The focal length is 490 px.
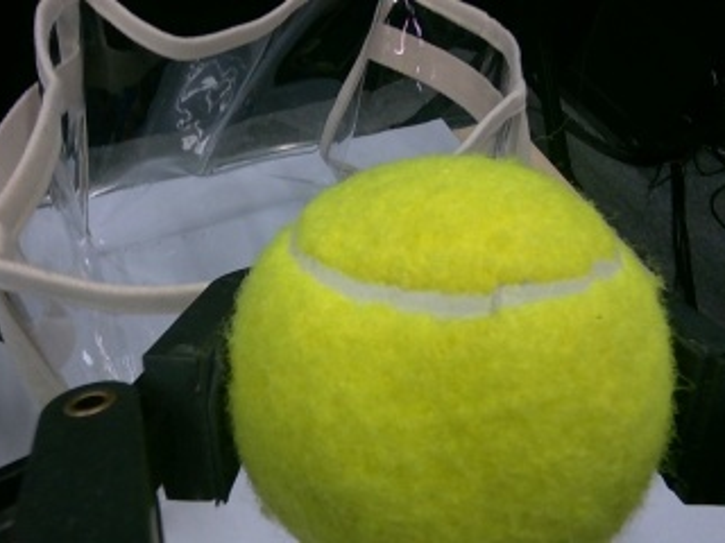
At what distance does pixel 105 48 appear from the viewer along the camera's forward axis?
27.3 centimetres

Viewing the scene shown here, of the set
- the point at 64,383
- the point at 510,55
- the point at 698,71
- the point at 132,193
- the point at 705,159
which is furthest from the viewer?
the point at 705,159

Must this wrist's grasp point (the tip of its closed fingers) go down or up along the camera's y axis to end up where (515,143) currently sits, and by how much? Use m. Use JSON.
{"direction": "up", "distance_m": 0.068}

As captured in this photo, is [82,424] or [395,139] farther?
[395,139]

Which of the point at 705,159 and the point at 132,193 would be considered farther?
the point at 705,159

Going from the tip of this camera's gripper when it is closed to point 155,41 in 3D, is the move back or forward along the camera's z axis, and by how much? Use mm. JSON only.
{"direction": "forward", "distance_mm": 129}

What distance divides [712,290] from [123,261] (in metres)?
1.358

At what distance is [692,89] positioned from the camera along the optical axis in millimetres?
1278

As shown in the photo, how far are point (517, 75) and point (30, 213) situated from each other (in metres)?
0.207

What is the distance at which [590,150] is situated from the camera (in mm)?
1501

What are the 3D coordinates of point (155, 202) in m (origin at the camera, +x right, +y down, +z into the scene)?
(-0.176, -0.059, 0.428)

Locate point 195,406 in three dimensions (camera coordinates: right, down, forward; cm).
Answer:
(-2.3, 1.9, 6.9)

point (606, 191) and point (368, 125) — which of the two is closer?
point (368, 125)

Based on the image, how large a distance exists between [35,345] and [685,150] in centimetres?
175.7

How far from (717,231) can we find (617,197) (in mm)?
284

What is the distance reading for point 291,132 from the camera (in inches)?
16.94

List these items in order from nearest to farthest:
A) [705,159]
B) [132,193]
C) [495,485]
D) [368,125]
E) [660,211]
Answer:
1. [495,485]
2. [132,193]
3. [368,125]
4. [660,211]
5. [705,159]

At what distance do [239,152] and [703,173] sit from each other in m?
1.572

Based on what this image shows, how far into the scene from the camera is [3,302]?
0.465 ft

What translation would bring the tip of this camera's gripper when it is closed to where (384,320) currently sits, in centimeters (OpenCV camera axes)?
(-1.2, -0.1, -5.6)

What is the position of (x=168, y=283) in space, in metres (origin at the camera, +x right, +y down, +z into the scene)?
(-0.148, 0.010, 0.385)

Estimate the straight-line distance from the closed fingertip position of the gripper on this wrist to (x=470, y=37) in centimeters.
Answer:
26.4

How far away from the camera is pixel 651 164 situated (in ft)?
4.824

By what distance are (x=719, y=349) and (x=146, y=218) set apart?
42.3 cm

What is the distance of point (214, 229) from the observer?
41.8 cm

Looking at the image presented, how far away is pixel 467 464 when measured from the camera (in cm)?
5.2

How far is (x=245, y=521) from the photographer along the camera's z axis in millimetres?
291
